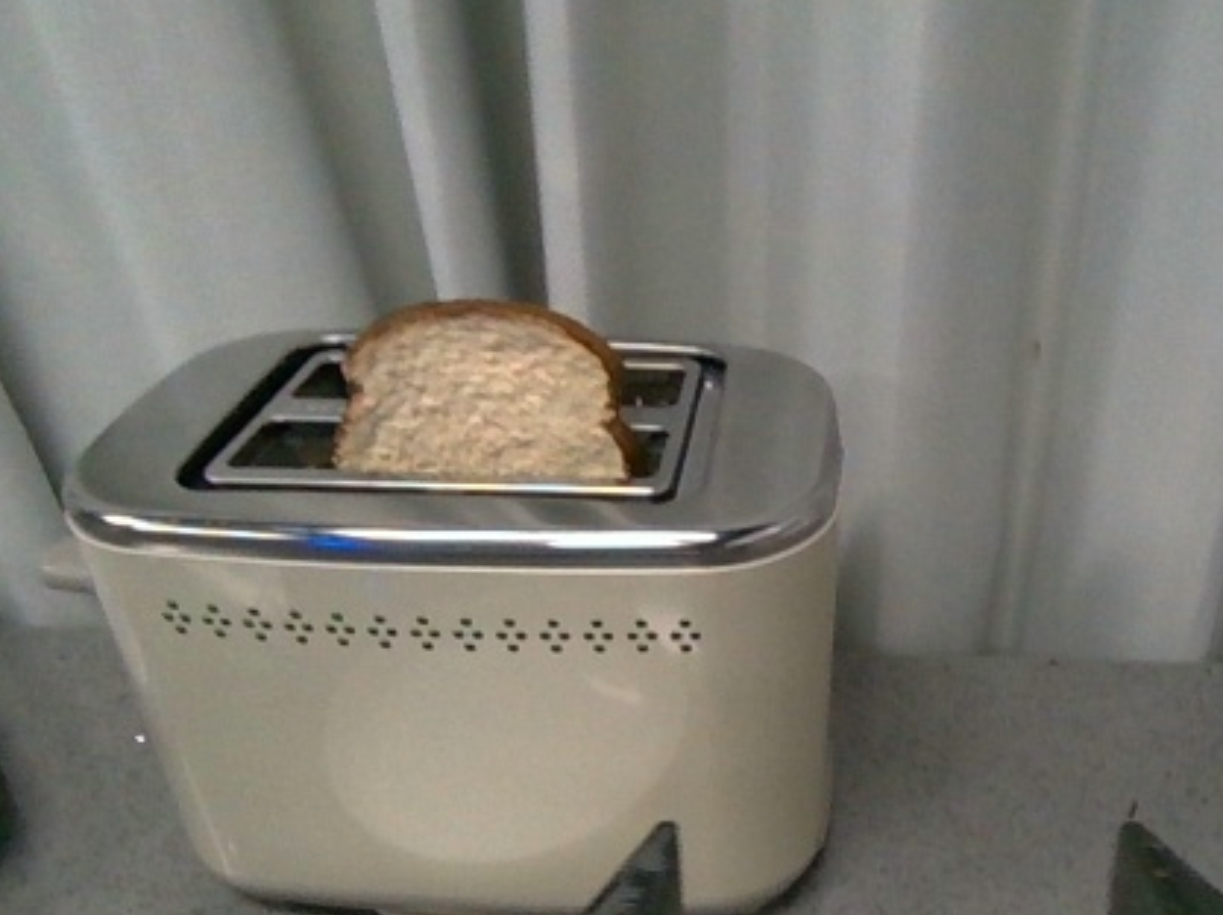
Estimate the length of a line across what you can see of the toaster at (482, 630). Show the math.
Real size ~ 23.8 cm
Opposite edges: (108, 618), (832, 642)
Size in pixels = sqrt((832 - 108)**2 + (642 - 618)**2) = 724 px
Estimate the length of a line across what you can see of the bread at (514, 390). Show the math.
Real size ~ 9.1 cm
Opposite edges: (351, 387), (618, 393)
Size in pixels = sqrt((618 - 351)**2 + (393 - 387)**2) = 267 px
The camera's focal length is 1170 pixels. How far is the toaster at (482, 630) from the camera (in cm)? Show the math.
Depth = focal length * real size / size in pixels = 1170 * 23.8 / 724 = 38.5 cm
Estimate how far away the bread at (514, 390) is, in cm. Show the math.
Depth = focal length * real size / size in pixels = 1170 * 9.1 / 267 = 39.9 cm
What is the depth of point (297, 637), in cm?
36.9
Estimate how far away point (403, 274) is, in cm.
53.9
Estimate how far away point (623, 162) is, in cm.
51.0
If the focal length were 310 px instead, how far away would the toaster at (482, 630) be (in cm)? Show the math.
Depth = focal length * real size / size in pixels = 310 * 23.8 / 724 = 10.2 cm
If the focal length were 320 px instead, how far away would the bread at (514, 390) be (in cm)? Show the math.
Depth = focal length * real size / size in pixels = 320 * 9.1 / 267 = 10.9 cm
